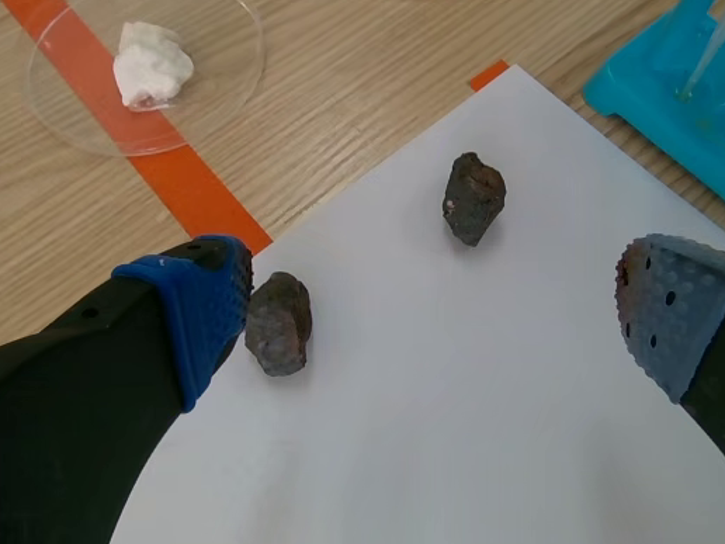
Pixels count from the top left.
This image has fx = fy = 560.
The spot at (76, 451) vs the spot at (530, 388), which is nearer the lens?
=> The spot at (76, 451)
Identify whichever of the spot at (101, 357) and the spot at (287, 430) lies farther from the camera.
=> The spot at (287, 430)
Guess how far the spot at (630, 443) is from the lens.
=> 15.6 cm
